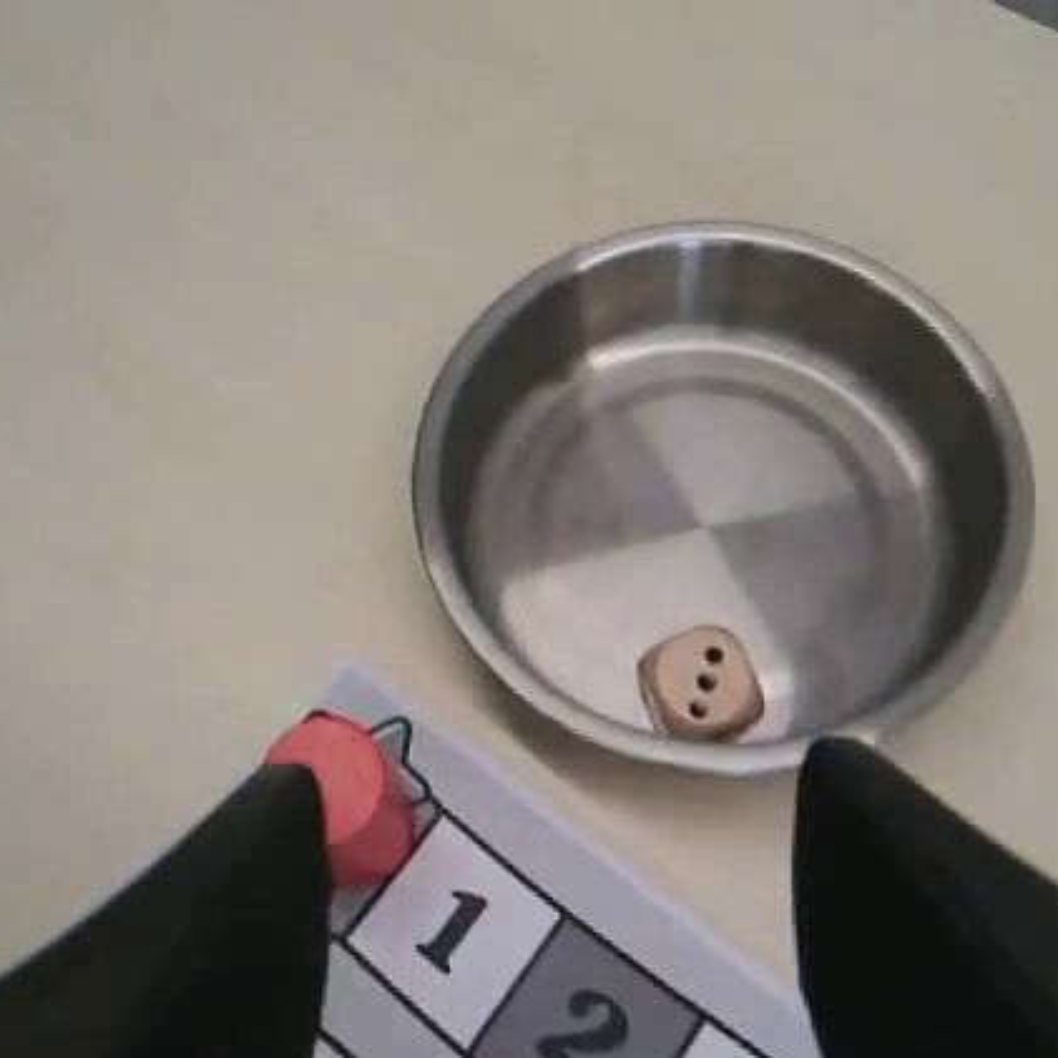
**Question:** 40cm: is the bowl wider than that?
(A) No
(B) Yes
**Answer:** A

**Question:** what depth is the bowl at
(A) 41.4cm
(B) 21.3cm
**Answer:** A

